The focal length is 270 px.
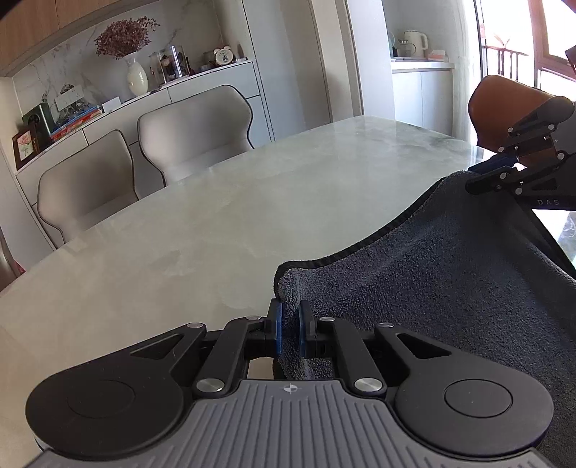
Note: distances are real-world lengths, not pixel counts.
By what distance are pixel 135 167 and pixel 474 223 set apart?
1193mm

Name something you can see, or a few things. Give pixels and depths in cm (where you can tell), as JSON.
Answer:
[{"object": "vase", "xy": [137, 77], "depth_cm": 94.9}, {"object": "brown chair", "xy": [504, 104]}, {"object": "dark grey towel", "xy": [450, 281], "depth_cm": 17.2}, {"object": "marble table", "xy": [216, 223], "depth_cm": 34.8}]

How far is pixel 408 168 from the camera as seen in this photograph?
37.4cm

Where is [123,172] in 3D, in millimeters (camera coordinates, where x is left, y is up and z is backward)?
(604, 261, -826)

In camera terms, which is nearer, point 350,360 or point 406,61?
point 350,360

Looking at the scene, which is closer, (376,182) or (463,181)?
(463,181)

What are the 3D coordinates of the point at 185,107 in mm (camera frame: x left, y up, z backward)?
(412, 542, -914)

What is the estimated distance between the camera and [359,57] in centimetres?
101.9

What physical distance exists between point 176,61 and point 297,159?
44.26 inches

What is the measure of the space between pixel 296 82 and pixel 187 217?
3.821 feet

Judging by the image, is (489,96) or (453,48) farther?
(453,48)

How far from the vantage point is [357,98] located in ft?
3.804

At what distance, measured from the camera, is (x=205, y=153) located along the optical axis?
1.006m

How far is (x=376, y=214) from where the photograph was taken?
300mm

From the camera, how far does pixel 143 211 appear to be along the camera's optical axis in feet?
1.417

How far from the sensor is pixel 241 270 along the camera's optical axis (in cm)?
27.0

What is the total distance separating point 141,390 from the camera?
0.053 metres

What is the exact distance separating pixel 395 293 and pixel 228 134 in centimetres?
100.8
